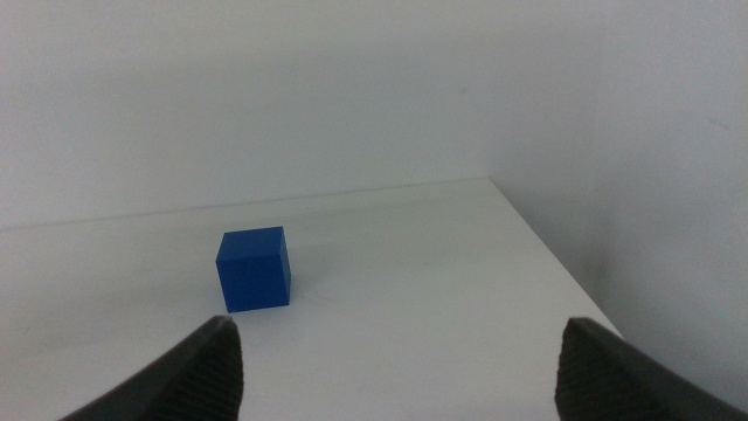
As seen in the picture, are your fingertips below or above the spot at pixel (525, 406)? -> above
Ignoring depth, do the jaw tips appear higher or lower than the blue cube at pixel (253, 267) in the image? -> lower
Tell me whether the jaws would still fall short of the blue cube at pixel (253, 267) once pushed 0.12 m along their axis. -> yes
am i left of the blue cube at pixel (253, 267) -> no
